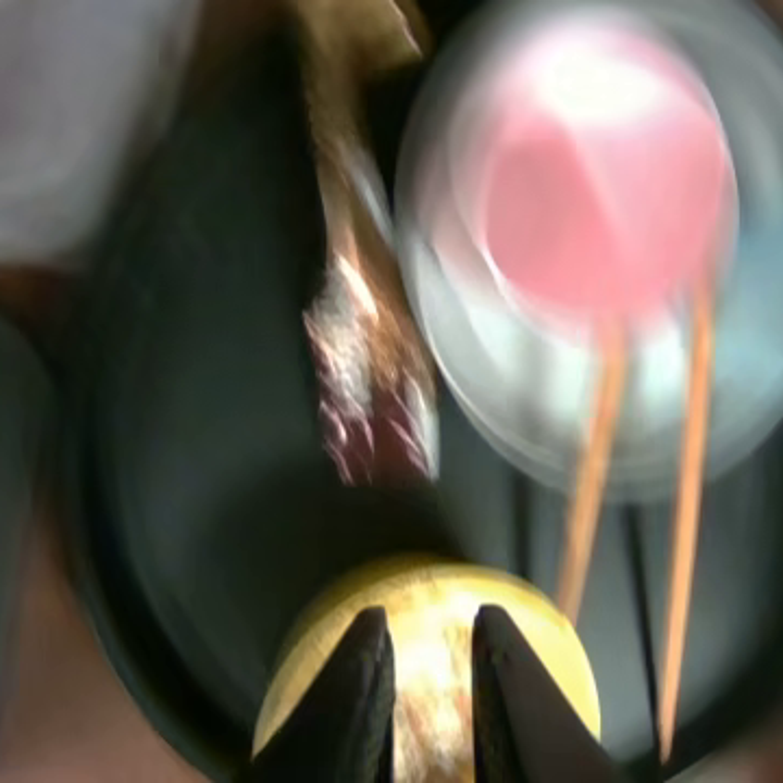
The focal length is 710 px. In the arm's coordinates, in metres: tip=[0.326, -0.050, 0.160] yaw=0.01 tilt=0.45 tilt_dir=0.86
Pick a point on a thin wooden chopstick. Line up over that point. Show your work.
Thin wooden chopstick: at (701, 368)
Where the gripper would land: (295, 431)
Error right in the image ≈ 0.169 m
Error up in the image ≈ 0.020 m
Image right, in the arm's axes = (cos(yaw), sin(yaw)) = (cos(0.01), sin(0.01)) = (1.000, 0.010)
Image up, in the arm's axes = (-sin(yaw), cos(yaw)) = (-0.010, 1.000)
Move = error right × image right + error up × image up = 0.169 × (1.000, 0.010) + 0.020 × (-0.010, 1.000) = (0.169, 0.022) m
Target = tip + move = (0.326, -0.050) + (0.169, 0.022) = (0.495, -0.028) m
Distance to move = √(0.169² + 0.022²) = 0.170 m
Lined up before the move (within 0.02 m)? 0.170 ≥ 0.02, so no
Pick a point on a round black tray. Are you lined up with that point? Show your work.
Round black tray: at (222, 529)
Where the gripper would land: (295, 431)
Error right in the image ≈ -0.026 m
Error up in the image ≈ -0.035 m
Image right, in the arm's axes = (cos(yaw), sin(yaw)) = (cos(0.01), sin(0.01)) = (1.000, 0.010)
Image up, in the arm's axes = (-sin(yaw), cos(yaw)) = (-0.010, 1.000)
Move = error right × image right + error up × image up = -0.026 × (1.000, 0.010) + (-0.035) × (-0.010, 1.000) = (-0.026, -0.035) m
Target = tip + move = (0.326, -0.050) + (-0.026, -0.035) = (0.300, -0.085) m
Distance to move = √((-0.026)² + (-0.035)²) = 0.044 m
Lined up (within 0.02 m)? 0.044 ≥ 0.02, so no
